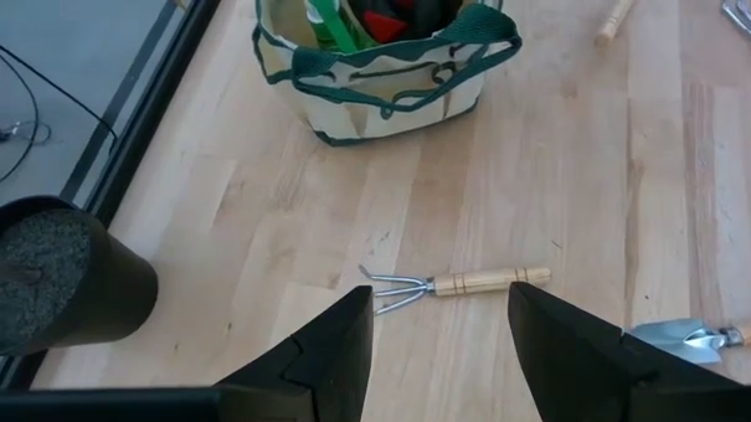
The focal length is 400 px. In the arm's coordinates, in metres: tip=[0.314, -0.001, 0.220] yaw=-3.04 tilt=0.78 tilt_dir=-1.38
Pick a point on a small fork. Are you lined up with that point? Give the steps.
Small fork: at (459, 284)
Where the gripper would land if lowered vertically: (441, 369)
Offset right in the picture ≈ 0.018 m
Offset up in the picture ≈ 0.064 m
Picture right, in the arm's axes = (cos(yaw), sin(yaw)) = (cos(-3.04), sin(-3.04)) = (-0.995, -0.101)
Picture up, in the arm's axes = (-sin(yaw), cos(yaw)) = (0.101, -0.995)
Move = offset right * picture right + offset up * picture up = 0.018 * (-0.995, -0.101) + 0.064 * (0.101, -0.995) = (-0.011, -0.065) m
Target = tip + move = (0.314, -0.001) + (-0.011, -0.065) = (0.303, -0.066) m
Distance to move = sqrt((-0.011)^2 + (-0.065)^2) = 0.066 m
Lined up (within 0.02 m)? 0.066 >= 0.02, so no
